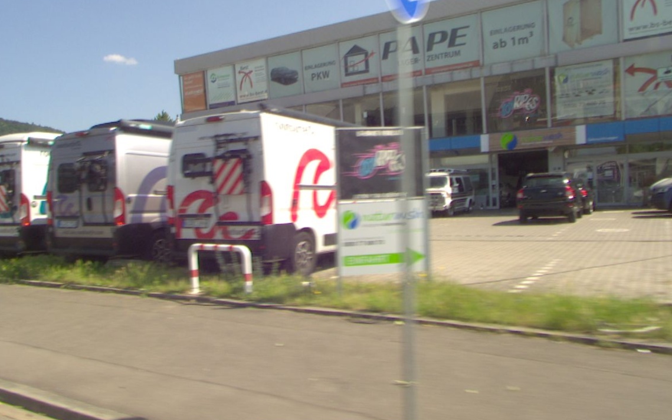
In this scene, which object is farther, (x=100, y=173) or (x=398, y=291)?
(x=100, y=173)

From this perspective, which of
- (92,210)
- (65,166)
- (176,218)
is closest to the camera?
(176,218)

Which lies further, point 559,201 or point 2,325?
point 559,201

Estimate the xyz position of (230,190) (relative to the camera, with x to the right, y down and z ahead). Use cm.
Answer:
(-153, -27, 825)

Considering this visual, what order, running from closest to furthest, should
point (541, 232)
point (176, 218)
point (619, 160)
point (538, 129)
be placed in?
point (176, 218)
point (541, 232)
point (538, 129)
point (619, 160)

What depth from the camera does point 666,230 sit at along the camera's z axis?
1558cm

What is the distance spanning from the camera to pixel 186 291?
7808 millimetres

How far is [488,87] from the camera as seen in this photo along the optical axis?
3025cm

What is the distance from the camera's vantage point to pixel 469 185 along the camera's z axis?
3084cm

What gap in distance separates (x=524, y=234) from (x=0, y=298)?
12989 mm

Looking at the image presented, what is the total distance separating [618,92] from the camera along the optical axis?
1088 inches

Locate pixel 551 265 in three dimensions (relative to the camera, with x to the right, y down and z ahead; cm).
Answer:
(352, 88, 986)

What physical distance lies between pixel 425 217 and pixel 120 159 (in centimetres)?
522

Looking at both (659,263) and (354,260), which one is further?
(659,263)

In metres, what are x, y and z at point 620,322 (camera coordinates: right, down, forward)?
(2.55, 0.98, 5.49)

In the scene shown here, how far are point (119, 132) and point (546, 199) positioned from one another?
1438 cm

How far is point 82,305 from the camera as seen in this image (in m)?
7.38

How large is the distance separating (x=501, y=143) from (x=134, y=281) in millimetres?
24845

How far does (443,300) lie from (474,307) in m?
0.32

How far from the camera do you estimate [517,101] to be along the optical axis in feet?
97.4

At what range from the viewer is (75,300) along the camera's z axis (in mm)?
7686

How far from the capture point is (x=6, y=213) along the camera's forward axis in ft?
36.5

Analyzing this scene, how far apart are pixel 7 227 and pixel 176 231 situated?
15.0ft
